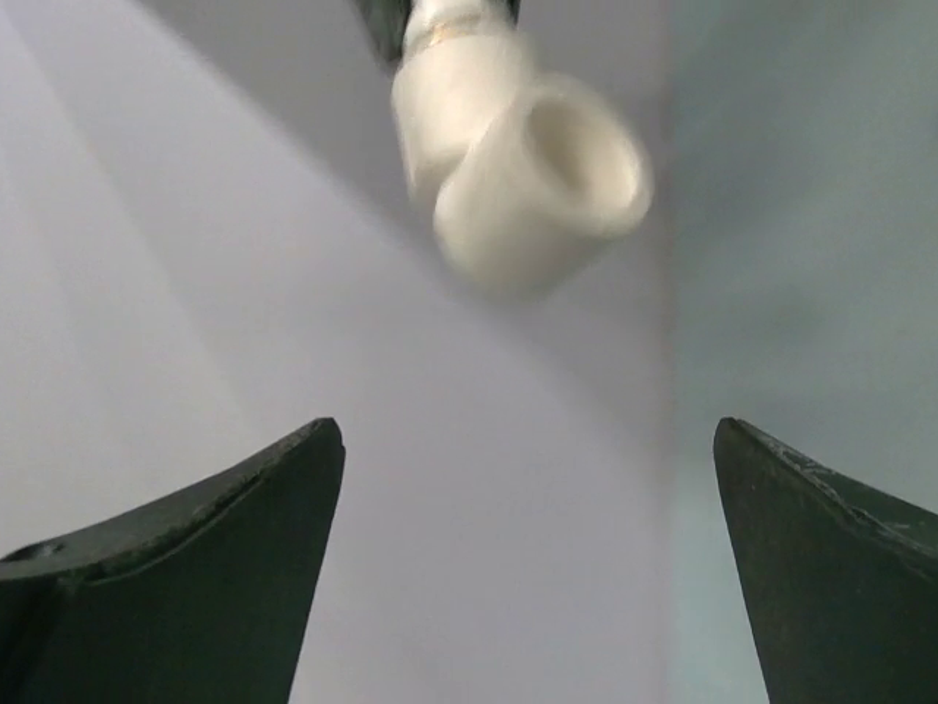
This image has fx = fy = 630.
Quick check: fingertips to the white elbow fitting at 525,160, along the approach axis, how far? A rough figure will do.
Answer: 2 centimeters
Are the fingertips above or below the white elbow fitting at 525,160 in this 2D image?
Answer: below
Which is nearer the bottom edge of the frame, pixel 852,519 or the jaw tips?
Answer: pixel 852,519
